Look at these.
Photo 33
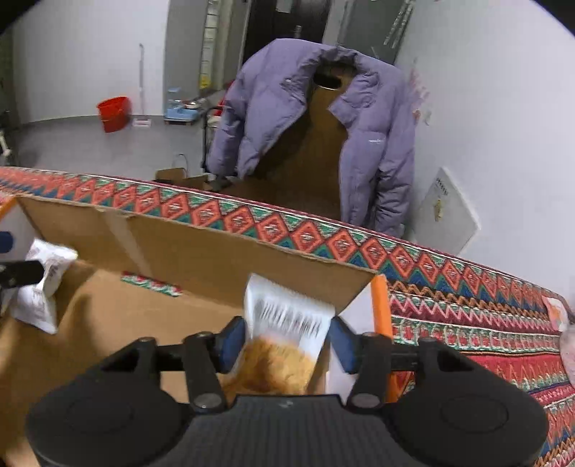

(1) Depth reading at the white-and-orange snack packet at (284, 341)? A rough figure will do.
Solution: 16 centimetres
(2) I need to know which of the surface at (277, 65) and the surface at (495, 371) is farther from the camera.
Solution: the surface at (277, 65)
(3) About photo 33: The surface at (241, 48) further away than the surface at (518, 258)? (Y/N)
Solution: Y
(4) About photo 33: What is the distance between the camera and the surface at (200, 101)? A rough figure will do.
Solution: 230 centimetres
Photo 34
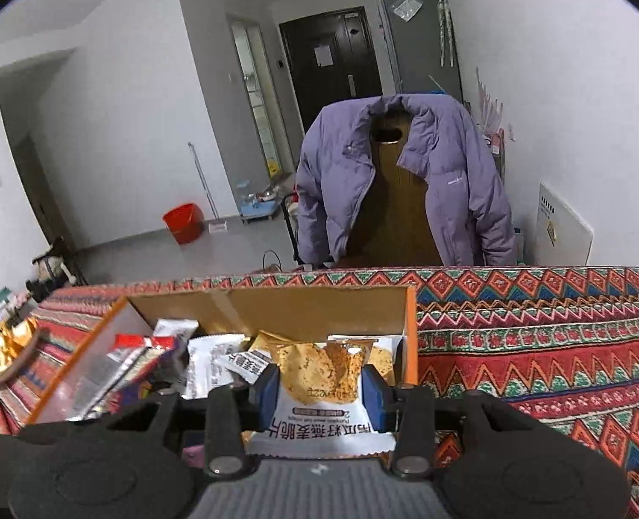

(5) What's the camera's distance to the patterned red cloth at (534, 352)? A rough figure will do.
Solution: 23 centimetres
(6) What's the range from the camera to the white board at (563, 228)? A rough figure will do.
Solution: 80 centimetres
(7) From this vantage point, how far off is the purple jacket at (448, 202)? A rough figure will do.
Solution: 81 centimetres
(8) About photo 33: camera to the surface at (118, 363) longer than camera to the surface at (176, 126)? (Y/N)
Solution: N
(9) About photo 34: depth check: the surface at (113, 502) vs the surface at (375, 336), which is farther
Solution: the surface at (375, 336)
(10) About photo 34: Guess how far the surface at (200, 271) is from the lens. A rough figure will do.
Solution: 221 centimetres
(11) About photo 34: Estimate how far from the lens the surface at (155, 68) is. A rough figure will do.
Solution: 207 centimetres
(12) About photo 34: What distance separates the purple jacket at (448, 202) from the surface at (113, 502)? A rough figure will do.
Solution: 89 centimetres
